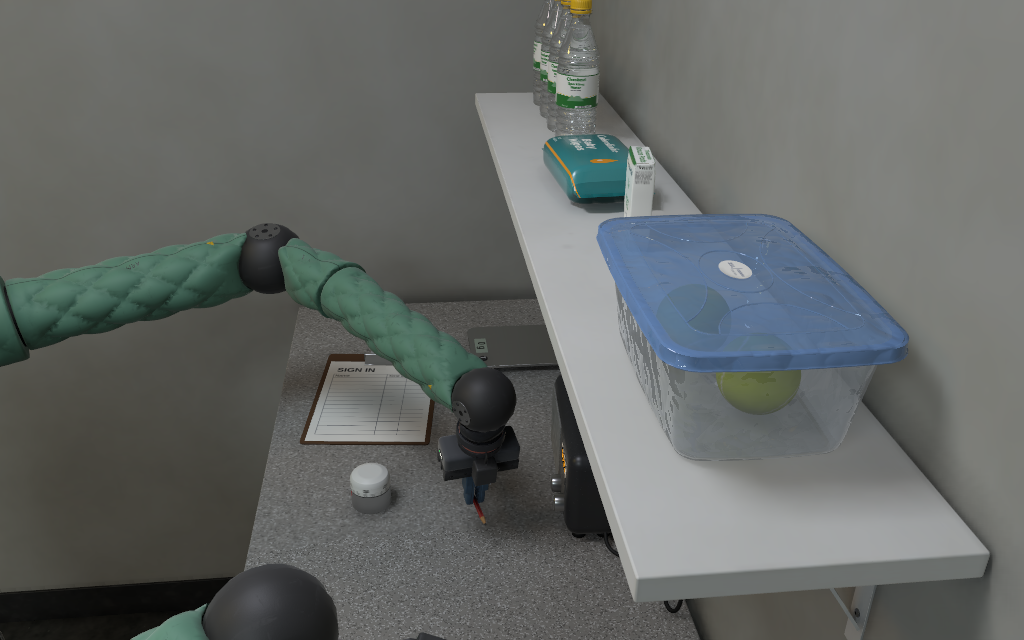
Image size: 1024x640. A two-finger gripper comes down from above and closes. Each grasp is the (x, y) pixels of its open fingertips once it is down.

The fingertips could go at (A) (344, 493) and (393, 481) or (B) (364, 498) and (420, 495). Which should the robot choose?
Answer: A

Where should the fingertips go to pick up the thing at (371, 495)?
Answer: [[344, 491], [396, 486]]

